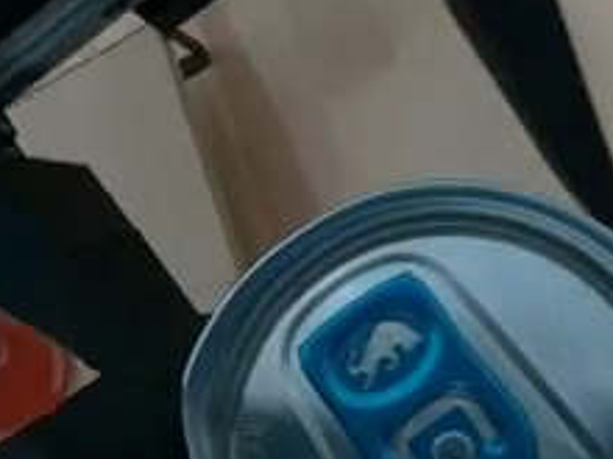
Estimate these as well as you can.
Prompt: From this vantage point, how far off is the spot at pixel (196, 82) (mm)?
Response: 494 mm

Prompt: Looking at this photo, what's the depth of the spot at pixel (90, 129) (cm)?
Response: 45.7 cm

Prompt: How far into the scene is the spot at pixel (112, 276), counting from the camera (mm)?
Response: 147 mm

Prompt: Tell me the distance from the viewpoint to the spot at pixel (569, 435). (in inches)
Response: 3.2 in

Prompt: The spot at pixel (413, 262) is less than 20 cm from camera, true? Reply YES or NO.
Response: YES

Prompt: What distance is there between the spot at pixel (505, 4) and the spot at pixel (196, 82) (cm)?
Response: 37.5 cm

